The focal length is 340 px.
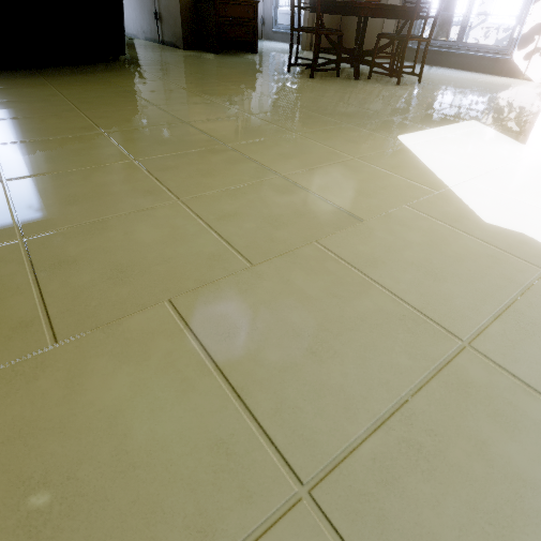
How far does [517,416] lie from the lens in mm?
656

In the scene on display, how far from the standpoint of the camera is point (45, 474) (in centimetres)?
56

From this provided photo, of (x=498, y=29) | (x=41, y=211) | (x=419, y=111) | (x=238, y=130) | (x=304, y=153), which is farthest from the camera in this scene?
(x=498, y=29)

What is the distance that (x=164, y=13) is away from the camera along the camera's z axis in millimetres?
6016

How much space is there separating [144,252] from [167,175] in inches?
23.2

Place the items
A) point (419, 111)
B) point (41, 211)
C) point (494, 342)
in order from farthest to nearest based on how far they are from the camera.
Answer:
point (419, 111)
point (41, 211)
point (494, 342)

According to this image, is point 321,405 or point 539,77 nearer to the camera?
point 321,405

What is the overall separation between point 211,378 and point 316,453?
241 mm

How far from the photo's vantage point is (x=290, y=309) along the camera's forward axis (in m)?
0.86

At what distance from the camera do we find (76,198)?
1281 mm

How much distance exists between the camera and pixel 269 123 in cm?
225

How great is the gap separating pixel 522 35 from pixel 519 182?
5.41 metres

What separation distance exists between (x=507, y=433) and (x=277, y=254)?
2.24 ft

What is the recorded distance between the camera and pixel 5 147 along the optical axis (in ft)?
5.46

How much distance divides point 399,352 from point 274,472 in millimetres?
370

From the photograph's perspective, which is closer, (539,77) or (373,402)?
(373,402)

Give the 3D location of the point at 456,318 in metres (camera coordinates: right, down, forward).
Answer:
(0.47, 0.12, 0.86)

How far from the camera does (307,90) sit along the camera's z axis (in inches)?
132

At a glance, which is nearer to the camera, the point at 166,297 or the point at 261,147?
the point at 166,297

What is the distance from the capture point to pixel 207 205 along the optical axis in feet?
4.21

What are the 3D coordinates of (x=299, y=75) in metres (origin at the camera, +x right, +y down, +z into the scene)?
(0.37, -2.46, 4.16)

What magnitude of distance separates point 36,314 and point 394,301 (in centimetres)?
87

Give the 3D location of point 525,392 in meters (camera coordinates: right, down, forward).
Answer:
(0.52, 0.25, 0.70)
